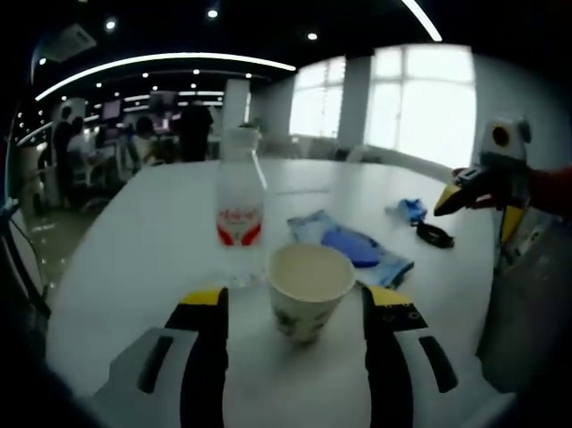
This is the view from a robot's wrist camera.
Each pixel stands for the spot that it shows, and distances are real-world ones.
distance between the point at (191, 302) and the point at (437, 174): 267 cm
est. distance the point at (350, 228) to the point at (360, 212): 14 cm
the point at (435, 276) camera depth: 24 cm
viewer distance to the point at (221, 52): 282 cm
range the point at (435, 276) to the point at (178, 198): 60 cm
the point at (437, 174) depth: 181 cm
